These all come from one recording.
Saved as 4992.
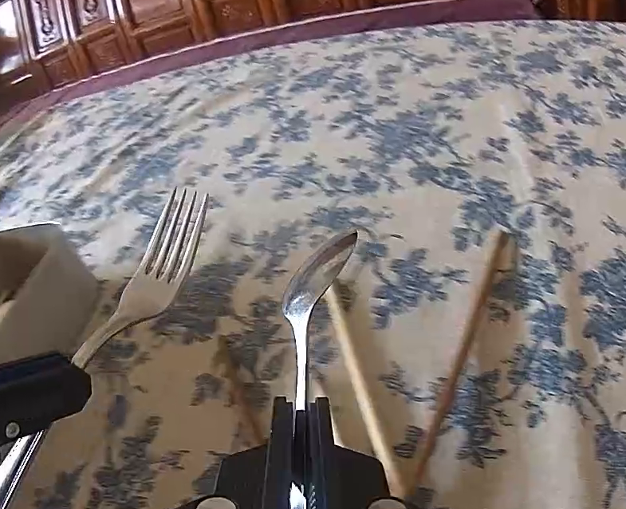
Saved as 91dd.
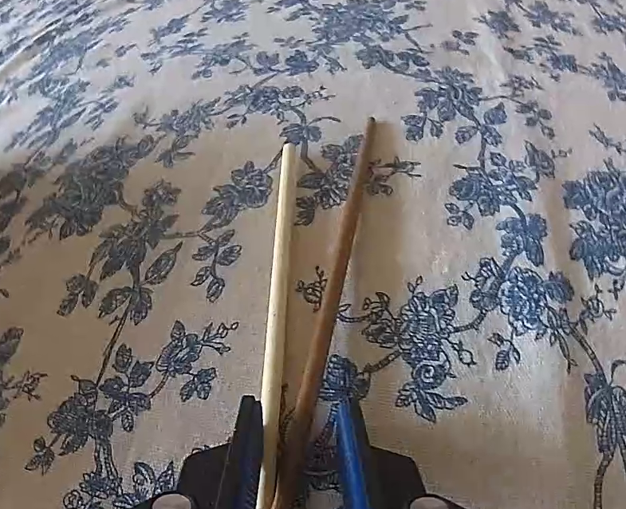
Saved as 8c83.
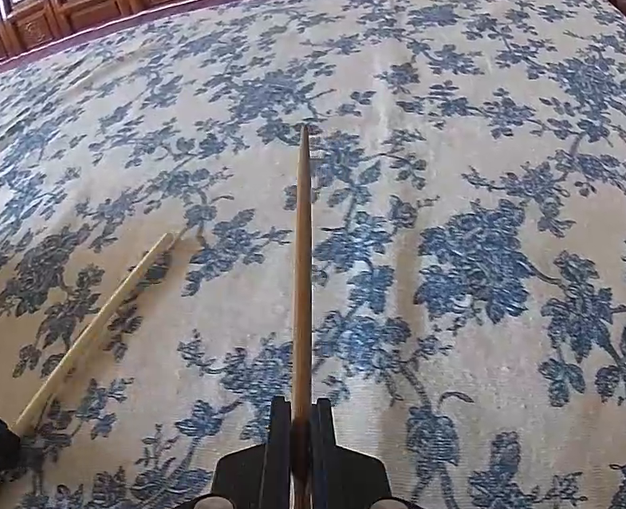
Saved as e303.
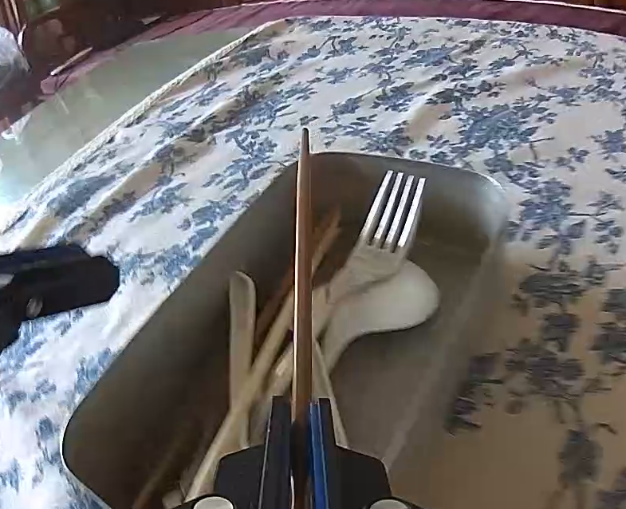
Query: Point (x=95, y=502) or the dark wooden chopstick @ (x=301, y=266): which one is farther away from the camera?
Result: point (x=95, y=502)
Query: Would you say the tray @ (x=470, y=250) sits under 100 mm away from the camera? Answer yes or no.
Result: no
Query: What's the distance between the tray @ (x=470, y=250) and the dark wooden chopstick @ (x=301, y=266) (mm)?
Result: roughly 128 mm
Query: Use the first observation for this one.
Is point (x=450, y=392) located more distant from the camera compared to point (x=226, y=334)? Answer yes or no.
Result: no
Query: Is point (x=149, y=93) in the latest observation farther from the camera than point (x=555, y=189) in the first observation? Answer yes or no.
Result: yes
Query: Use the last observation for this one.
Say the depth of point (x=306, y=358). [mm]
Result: roughly 139 mm
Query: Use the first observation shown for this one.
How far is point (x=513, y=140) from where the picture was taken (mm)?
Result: roughly 326 mm
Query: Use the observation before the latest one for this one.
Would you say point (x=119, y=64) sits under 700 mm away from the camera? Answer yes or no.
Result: yes
